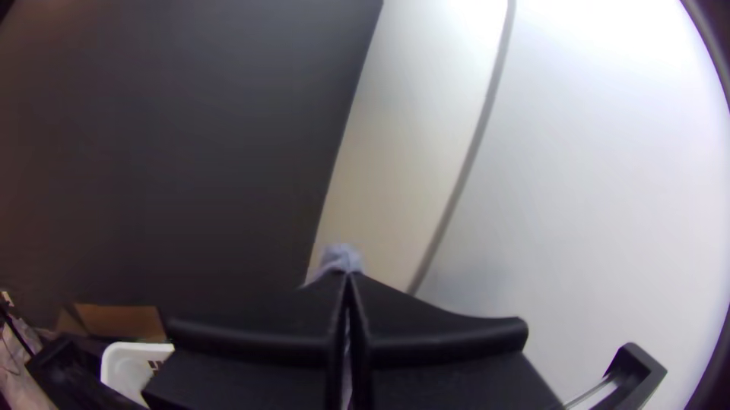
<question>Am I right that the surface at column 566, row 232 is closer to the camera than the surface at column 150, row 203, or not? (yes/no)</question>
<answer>yes</answer>
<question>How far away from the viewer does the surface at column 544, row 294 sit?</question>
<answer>~37.4 cm</answer>
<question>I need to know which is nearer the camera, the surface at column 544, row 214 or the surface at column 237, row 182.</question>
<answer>the surface at column 544, row 214</answer>
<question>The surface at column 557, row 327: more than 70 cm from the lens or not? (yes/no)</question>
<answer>no</answer>
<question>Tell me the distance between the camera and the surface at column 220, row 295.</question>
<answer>~108.1 cm</answer>
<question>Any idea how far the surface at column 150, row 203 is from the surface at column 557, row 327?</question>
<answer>~125.3 cm</answer>
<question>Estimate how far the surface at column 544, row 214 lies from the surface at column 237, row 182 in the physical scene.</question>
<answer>~93.8 cm</answer>
